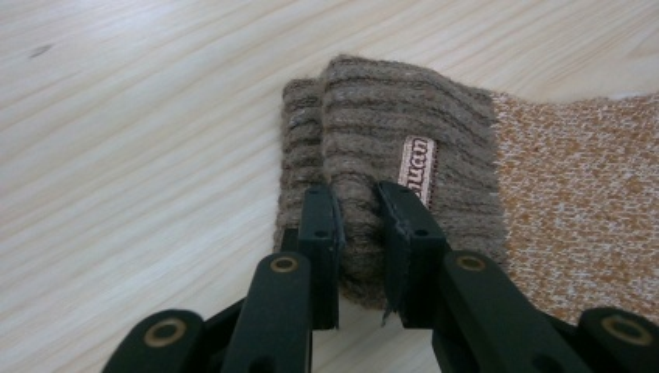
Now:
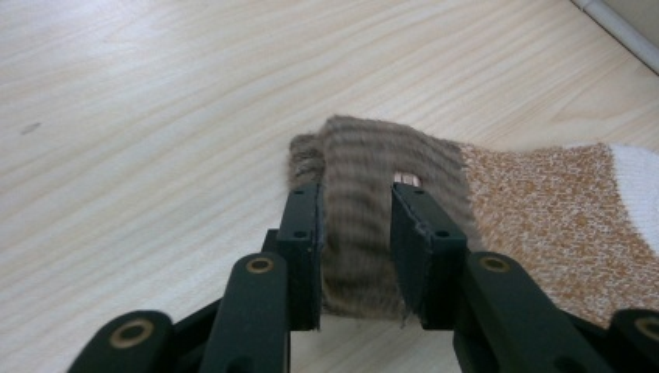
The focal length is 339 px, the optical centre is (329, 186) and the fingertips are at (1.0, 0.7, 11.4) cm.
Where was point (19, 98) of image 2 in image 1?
[24, 16]
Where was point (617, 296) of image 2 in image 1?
out of view
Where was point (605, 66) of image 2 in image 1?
out of view
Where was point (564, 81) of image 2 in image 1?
[646, 10]
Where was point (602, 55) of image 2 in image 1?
out of view
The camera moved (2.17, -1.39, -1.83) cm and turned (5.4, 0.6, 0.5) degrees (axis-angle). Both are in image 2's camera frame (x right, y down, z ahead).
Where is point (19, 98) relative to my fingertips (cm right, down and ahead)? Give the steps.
Match in image 1: (24, 16)
Lens distortion: small
With the camera's turn undone = (24, 16) rotated by (-5.4, -0.6, -0.5) degrees = (29, 55)
Parallax in y = 55 - 98 = -43 px
Pixels from centre = 55 - 186 = -131 px
Depth = (focal length * move down - pixels from centre * move ahead) / parallax = (339 * (-1.39) - (-131) * (-1.83)) / (-43) = (-471.21 - 239.73) / (-43) = -710.94 / (-43) = 16.5 cm
Right of the camera ≈ -15.3 cm
Down from the camera ≈ -4.3 cm
Offset = (right, down, depth) - fingertips = (-15.3, -4.3, 16.5) - (1.0, 0.7, 11.4) = (-16.3, -5.0, 5.1) cm
Would closing now pinch that exact spot? no
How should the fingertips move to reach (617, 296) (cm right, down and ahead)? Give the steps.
Match in image 1: out of view, so can't triangulate
Depth ≈ 16.2 cm
Right of the camera = (x - centre x) * depth / focal length = (617 - 329) * 16.2 / 339 = 13.8 cm
Down from the camera = (y - centre y) * depth / focal length = (296 - 186) * 16.2 / 339 = 5.3 cm
Offset = (right, down, depth) - fingertips = (13.8, 5.3, 16.2) - (1.0, 0.7, 11.4) = (12.8, 4.6, 4.8) cm
Would closing now pinch that exact spot? no
